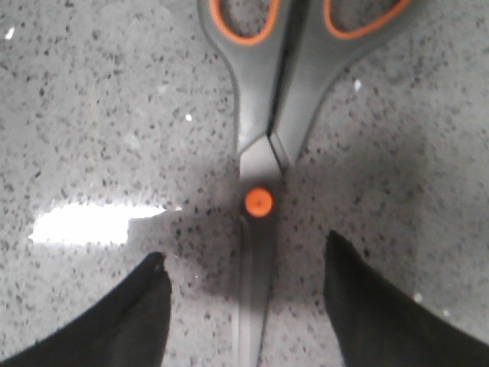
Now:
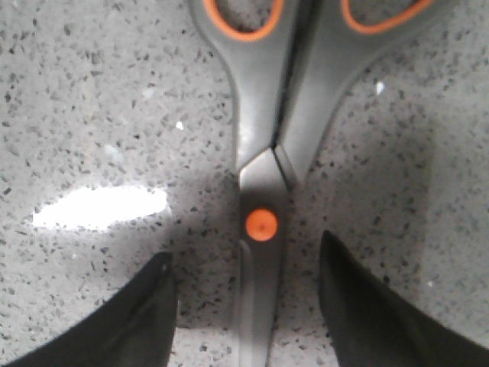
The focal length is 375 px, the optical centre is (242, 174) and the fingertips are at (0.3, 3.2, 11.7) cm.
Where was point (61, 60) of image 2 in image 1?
[89, 61]
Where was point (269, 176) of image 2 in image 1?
[265, 160]
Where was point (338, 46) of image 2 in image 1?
[322, 49]
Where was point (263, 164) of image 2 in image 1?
[260, 149]
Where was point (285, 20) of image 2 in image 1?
[277, 28]
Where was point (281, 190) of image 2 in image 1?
[275, 173]
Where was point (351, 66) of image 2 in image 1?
[332, 66]
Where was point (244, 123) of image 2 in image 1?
[244, 114]
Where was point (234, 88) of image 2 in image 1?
[236, 85]
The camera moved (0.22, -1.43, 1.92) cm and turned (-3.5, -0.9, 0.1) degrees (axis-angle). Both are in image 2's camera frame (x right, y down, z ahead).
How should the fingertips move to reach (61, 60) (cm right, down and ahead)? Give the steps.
In image 1: (89, 61)
Lens distortion: small
With the camera's turn undone = (89, 61) rotated by (3.5, 0.9, -0.1) degrees = (93, 37)
Shift in x = 93 − 61 = 32 px
Pixels from centre = 93 − 242 = -149 px
Depth = (focal length × move right − pixels from centre × move ahead) / shift = (375 × 0.22 − (-149) × 1.92) / 32 = (82.5 − (-286.08)) / 32 = 368.58 / 32 = 11.5 cm
Right of the camera = (x − centre x) × depth / focal length = (61 − 242) × 11.5 / 375 = -5.6 cm
Down from the camera = (y − centre y) × depth / focal length = (60 − 174) × 11.5 / 375 = -3.5 cm
Offset = (right, down, depth) − fingertips = (-5.6, -3.5, 11.5) − (0.3, 3.2, 11.7) = (-5.9, -6.7, -0.2) cm
Between the fingers? no
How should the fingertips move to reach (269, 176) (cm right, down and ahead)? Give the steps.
In image 1: (265, 160)
Lens distortion: small
With the camera's turn undone = (265, 160) rotated by (3.5, 0.9, -0.1) degrees = (271, 137)
Shift in y = 137 − 176 = -39 px
Pixels from centre = 137 − 174 = -37 px
Depth = (focal length × move down − pixels from centre × move ahead) / shift = (375 × (-1.43) − (-37) × 1.92) / (-39) = (-536.25 − (-71.04)) / (-39) = -465.21 / (-39) = 11.9 cm
Right of the camera = (x − centre x) × depth / focal length = (269 − 242) × 11.9 / 375 = 0.9 cm
Down from the camera = (y − centre y) × depth / focal length = (176 − 174) × 11.9 / 375 = 0.1 cm
Offset = (right, down, depth) − fingertips = (0.9, 0.1, 11.9) − (0.3, 3.2, 11.7) = (0.6, -3.1, 0.2) cm
Between the fingers? no
